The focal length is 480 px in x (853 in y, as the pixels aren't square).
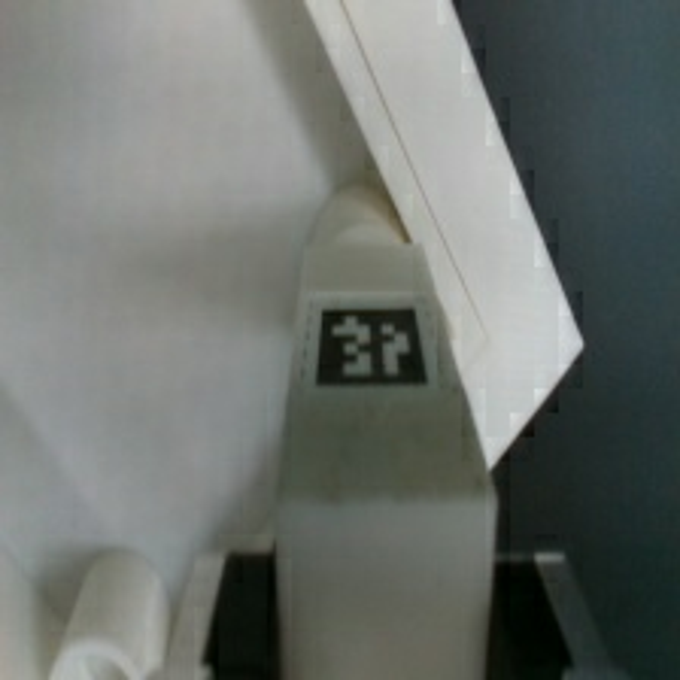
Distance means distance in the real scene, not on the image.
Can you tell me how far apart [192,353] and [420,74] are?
9.2 cm

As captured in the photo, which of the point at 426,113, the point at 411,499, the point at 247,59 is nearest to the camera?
the point at 411,499

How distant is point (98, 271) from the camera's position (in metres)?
0.155

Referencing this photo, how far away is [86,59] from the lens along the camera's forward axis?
141mm

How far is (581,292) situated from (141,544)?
165mm

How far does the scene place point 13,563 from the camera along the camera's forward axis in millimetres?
177

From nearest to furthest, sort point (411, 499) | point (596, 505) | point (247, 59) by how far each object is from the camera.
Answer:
point (411, 499)
point (247, 59)
point (596, 505)

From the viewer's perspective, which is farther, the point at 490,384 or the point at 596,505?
the point at 596,505

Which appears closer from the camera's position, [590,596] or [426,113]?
[426,113]

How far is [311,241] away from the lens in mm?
153

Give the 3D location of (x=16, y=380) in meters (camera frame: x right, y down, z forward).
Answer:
(-0.111, 0.009, 0.162)

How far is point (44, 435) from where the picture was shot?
16.7cm

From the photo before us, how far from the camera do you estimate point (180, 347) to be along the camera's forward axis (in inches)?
6.38

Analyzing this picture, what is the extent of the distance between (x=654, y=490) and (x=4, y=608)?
0.241 m

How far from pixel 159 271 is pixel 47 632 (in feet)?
0.305

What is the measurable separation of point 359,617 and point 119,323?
122 mm

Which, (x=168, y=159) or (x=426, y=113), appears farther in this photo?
(x=168, y=159)

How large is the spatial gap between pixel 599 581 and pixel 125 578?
7.12 inches

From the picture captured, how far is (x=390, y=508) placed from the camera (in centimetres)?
6.4

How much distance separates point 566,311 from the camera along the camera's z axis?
0.444 ft

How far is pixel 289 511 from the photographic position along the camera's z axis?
0.207 ft

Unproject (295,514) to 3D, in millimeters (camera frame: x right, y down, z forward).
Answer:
(-6, 13, 63)

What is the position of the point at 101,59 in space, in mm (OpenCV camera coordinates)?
(-71, -46, 141)
